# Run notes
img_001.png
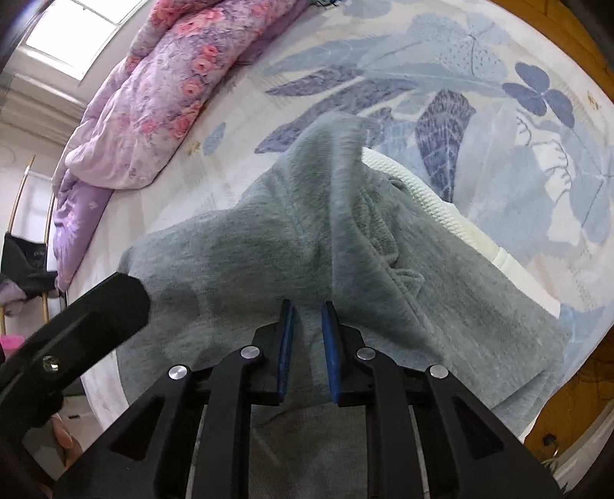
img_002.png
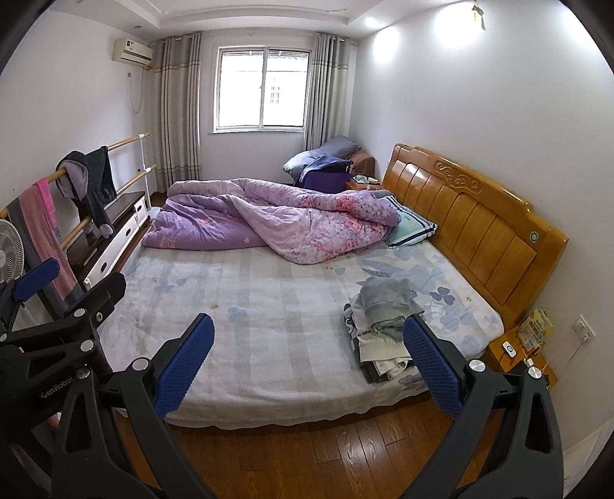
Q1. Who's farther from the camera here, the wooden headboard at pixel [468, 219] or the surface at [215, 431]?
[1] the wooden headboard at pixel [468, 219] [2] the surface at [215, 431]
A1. [1] the wooden headboard at pixel [468, 219]

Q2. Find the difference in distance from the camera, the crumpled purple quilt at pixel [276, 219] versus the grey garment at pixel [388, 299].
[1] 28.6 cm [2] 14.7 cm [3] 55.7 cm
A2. [3] 55.7 cm

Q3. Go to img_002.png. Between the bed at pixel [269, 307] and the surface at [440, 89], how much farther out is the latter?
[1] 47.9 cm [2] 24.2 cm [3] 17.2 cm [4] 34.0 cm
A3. [4] 34.0 cm

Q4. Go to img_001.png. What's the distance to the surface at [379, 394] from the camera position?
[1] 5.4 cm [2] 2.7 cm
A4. [1] 5.4 cm

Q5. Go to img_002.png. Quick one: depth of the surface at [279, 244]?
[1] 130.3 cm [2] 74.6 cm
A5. [1] 130.3 cm

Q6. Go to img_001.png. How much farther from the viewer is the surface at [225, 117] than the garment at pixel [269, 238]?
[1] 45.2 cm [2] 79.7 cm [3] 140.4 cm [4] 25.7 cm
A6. [4] 25.7 cm

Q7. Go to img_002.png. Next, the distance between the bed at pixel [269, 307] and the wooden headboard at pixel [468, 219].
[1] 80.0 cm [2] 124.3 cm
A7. [2] 124.3 cm

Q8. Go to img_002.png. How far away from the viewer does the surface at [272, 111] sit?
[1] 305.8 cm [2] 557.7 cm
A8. [1] 305.8 cm

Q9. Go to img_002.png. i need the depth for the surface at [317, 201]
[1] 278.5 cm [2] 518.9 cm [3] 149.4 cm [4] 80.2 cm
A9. [3] 149.4 cm

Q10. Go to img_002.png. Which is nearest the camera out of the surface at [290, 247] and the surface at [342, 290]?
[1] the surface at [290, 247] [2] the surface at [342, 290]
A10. [2] the surface at [342, 290]

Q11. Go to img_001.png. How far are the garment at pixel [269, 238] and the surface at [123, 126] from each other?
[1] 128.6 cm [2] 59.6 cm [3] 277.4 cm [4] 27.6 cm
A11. [2] 59.6 cm

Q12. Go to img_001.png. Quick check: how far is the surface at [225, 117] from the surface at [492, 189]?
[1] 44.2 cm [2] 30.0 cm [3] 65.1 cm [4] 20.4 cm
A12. [1] 44.2 cm

